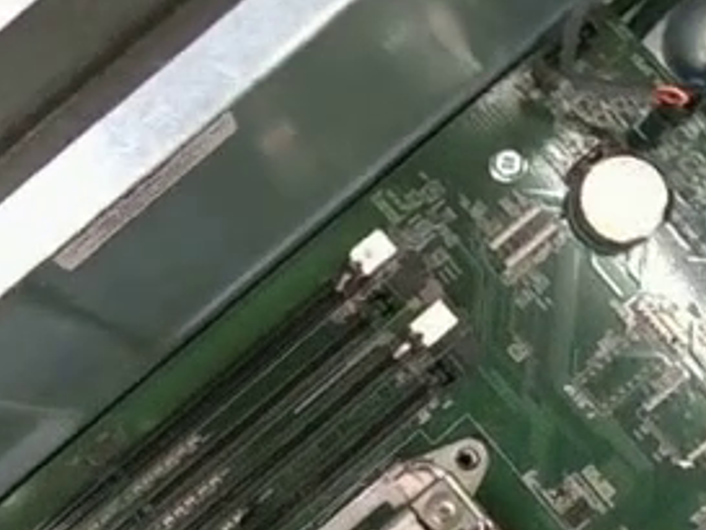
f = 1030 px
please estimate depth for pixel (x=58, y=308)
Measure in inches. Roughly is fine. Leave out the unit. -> 6
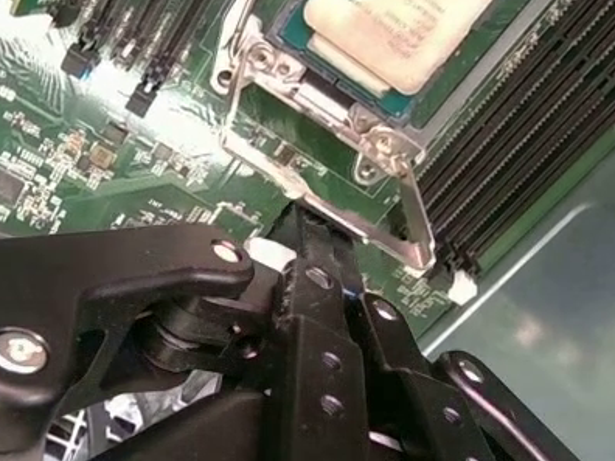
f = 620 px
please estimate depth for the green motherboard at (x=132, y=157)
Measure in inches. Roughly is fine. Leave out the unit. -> 8
